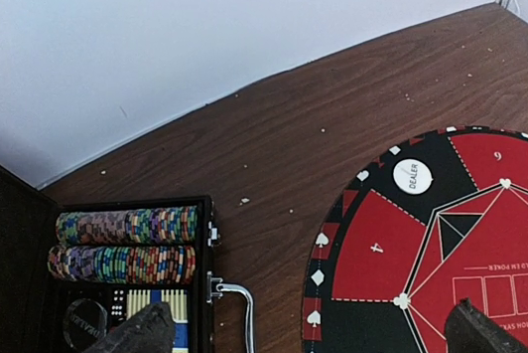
### Tell me the along-axis distance from the gripper's tips to the metal handle. [inches]
5.9

### Relative to the hand, does the metal handle fall on the left or right?
left

